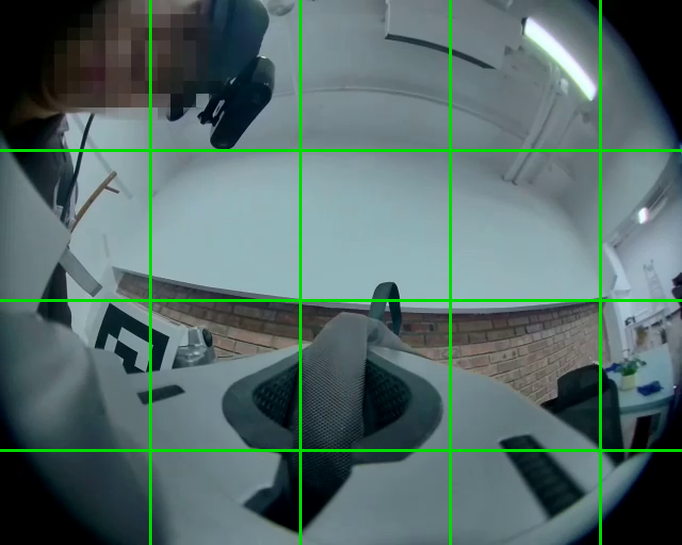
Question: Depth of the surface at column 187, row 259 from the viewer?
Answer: 0.717 metres

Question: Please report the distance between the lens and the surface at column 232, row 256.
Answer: 0.703 metres

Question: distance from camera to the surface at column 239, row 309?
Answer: 0.708 metres

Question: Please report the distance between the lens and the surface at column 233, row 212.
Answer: 0.864 metres

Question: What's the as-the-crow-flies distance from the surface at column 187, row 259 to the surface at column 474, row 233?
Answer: 1.628 metres

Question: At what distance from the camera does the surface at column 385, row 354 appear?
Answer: 0.087 metres

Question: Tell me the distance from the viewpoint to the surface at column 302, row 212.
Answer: 0.820 metres

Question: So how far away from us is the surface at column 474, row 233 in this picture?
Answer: 0.735 metres

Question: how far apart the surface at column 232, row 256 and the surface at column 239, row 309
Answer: 0.257 metres

